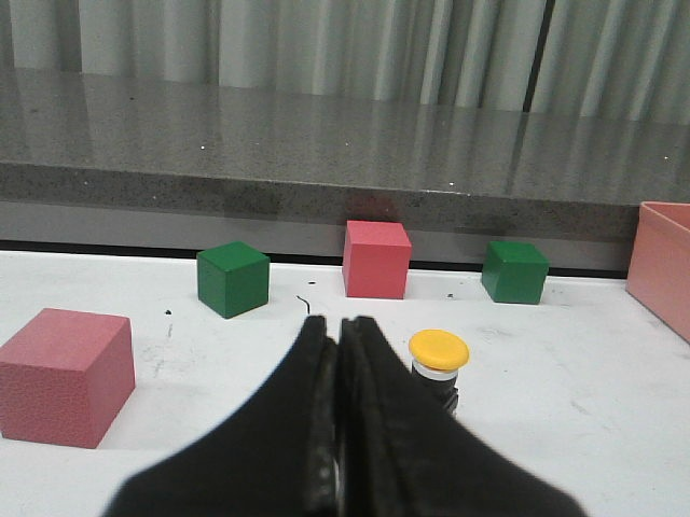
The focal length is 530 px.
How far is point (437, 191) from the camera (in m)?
0.572
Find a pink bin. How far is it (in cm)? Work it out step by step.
Pixel: (660, 264)
Opposite edges: (658, 203), (658, 316)
Apparent span = 316 - 203 = 113 px
Real span ≈ 12.1 cm
Depth = focal length × real span / apparent span = 530 × 12.1 / 113 = 56.8 cm
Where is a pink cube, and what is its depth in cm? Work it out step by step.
Pixel: (66, 365)
Opposite edges: (59, 444), (73, 311)
Apparent span = √((73 - 59)² + (444 - 311)²) = 134 px
Real span ≈ 8.3 cm
Depth = focal length × real span / apparent span = 530 × 8.3 / 134 = 32.8 cm
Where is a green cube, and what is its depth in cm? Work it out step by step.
Pixel: (231, 269)
Opposite edges: (232, 243), (234, 315)
Apparent span = √((234 - 232)² + (315 - 243)²) = 72 px
Real span ≈ 6.9 cm
Depth = focal length × real span / apparent span = 530 × 6.9 / 72 = 50.8 cm
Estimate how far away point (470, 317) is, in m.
0.518
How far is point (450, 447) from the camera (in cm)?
7.1
